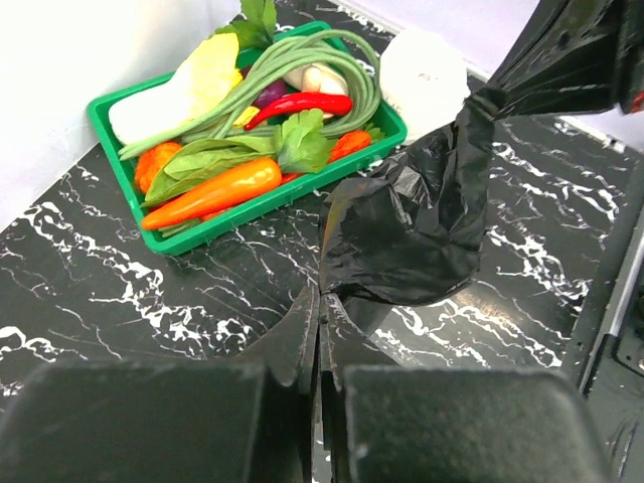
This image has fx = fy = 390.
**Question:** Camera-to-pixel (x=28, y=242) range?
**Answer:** around 0.509 metres

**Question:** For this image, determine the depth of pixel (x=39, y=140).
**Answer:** around 0.490 metres

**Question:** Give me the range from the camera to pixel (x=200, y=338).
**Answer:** around 0.481 metres

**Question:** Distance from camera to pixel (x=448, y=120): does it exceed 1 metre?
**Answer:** no

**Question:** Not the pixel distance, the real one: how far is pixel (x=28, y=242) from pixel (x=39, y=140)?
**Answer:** around 0.133 metres

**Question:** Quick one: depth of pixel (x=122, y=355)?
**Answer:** around 0.467 metres

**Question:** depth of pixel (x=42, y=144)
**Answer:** around 0.495 metres

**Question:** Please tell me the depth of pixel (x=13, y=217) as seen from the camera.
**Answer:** around 0.516 metres

